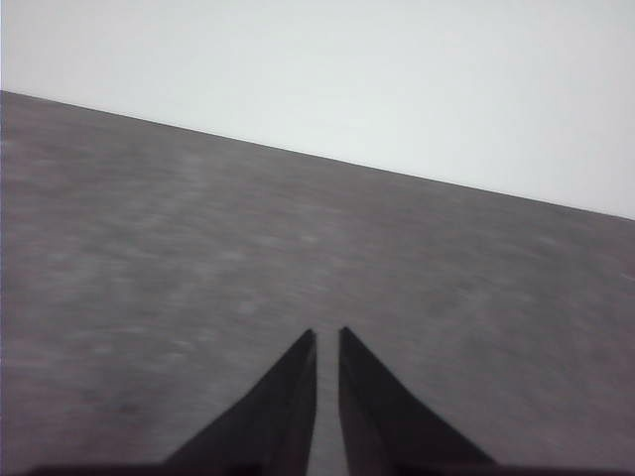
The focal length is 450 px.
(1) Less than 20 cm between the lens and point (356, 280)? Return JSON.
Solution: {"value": false}
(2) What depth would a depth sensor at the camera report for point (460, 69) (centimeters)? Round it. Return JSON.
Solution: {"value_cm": 63}
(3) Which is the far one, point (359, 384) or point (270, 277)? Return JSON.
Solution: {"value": "point (270, 277)"}
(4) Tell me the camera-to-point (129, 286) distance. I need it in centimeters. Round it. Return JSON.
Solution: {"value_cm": 36}
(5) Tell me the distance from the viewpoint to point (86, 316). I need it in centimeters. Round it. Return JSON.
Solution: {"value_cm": 32}
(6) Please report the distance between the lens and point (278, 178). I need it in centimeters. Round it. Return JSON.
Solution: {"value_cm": 61}
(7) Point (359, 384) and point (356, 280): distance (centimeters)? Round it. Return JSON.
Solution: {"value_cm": 34}
